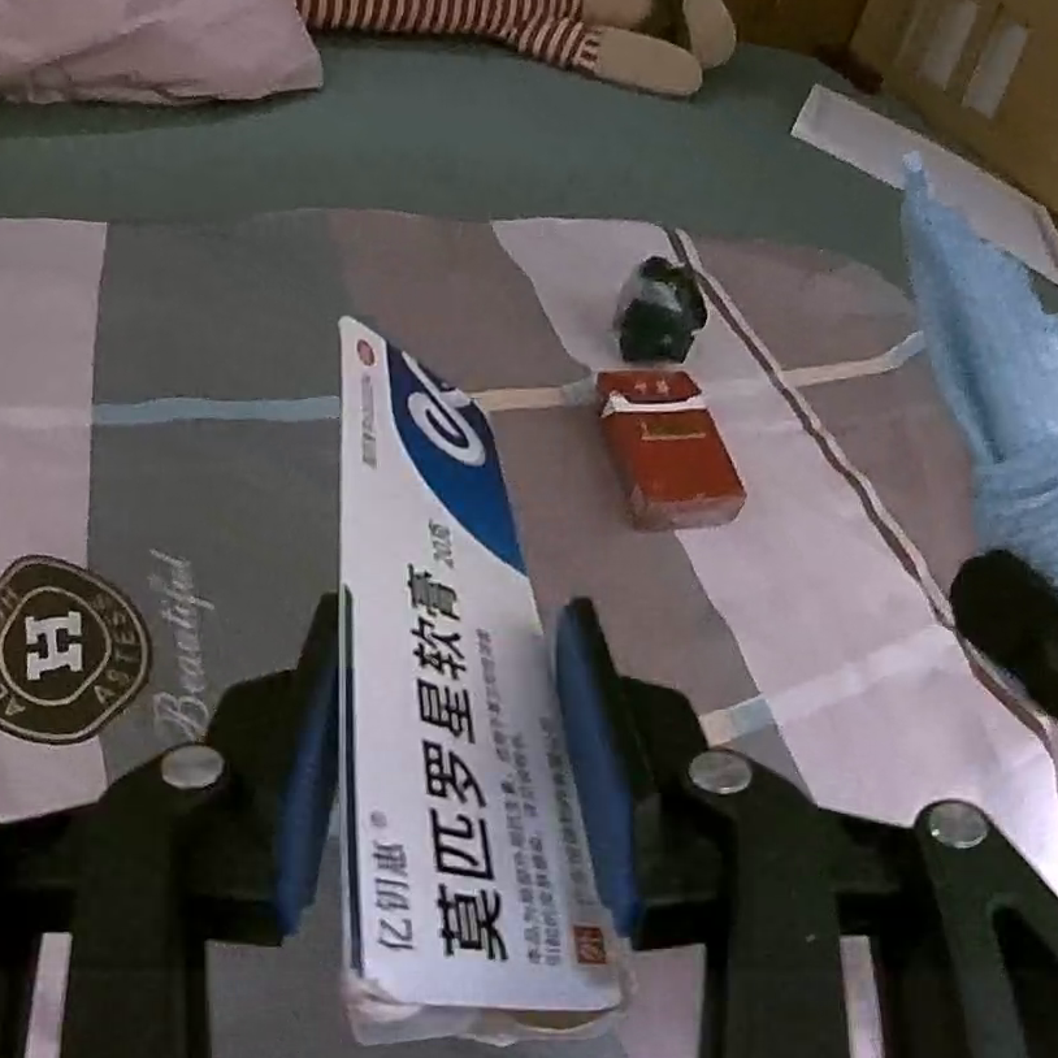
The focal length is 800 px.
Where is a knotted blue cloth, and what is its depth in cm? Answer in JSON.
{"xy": [1005, 365], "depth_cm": 11.3}
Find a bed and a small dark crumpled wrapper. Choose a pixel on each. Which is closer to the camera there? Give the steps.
Bed: at (224, 196), depth ~ 54.3 cm
Small dark crumpled wrapper: at (660, 309), depth ~ 45.8 cm
Compare the depths: 45.8 < 54.3
Closer to the camera: small dark crumpled wrapper
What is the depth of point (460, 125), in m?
0.722
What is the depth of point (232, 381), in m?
0.405
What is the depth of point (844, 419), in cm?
49.5
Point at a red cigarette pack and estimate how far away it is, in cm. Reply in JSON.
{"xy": [667, 458], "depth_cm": 39.4}
